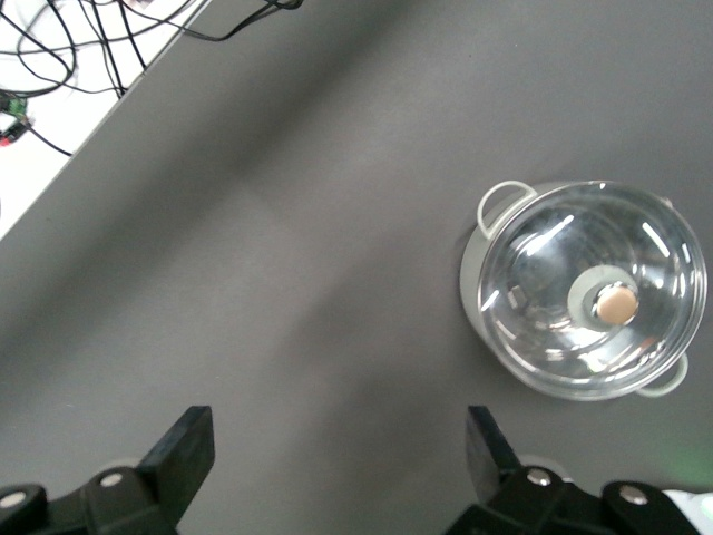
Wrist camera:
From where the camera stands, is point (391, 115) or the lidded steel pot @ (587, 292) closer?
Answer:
the lidded steel pot @ (587, 292)
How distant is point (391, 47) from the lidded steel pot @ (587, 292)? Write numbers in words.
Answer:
thirty-nine centimetres
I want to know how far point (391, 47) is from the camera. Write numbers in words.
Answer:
fifty-seven centimetres
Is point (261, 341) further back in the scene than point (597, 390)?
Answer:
yes
